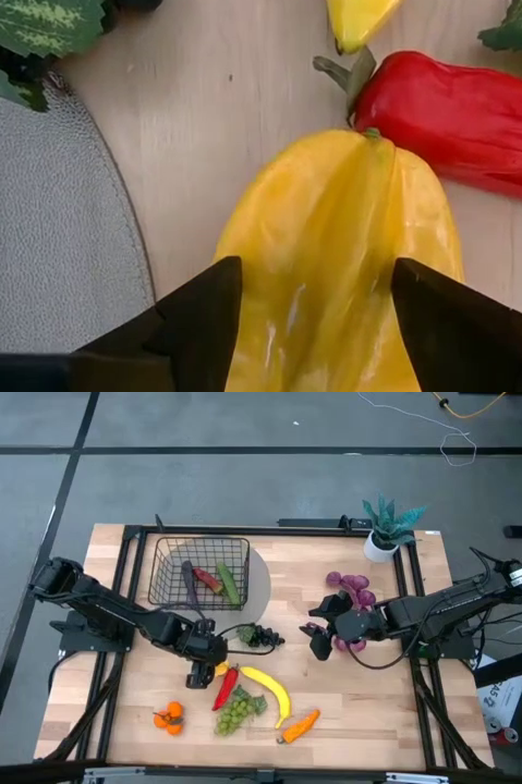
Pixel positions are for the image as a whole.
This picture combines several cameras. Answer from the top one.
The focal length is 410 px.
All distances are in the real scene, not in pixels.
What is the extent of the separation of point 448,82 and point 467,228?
0.204 feet

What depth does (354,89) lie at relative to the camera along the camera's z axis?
0.450 ft

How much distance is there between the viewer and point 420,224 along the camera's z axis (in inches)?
4.39

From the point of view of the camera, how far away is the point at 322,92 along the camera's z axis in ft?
0.539

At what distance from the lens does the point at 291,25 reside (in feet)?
0.547

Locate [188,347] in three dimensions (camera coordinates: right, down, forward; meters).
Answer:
(-0.013, 0.027, 0.071)

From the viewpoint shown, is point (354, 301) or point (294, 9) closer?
point (354, 301)

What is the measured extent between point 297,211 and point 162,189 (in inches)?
3.06

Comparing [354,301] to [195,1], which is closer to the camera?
[354,301]

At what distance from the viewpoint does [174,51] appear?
170 mm

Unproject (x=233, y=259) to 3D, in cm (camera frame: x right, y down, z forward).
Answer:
(-0.7, 1.7, 10.6)

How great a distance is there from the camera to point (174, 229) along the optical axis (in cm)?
16.7

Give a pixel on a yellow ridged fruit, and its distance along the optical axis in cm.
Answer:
[333, 233], 10.7 cm

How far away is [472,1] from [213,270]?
14.9 centimetres

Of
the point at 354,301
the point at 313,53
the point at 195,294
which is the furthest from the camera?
the point at 313,53

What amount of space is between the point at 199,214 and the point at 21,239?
7.4 cm

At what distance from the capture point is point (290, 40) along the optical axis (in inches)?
6.56

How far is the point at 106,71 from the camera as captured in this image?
17.2 centimetres

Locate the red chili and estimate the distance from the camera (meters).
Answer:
[502, 131], 0.122 meters
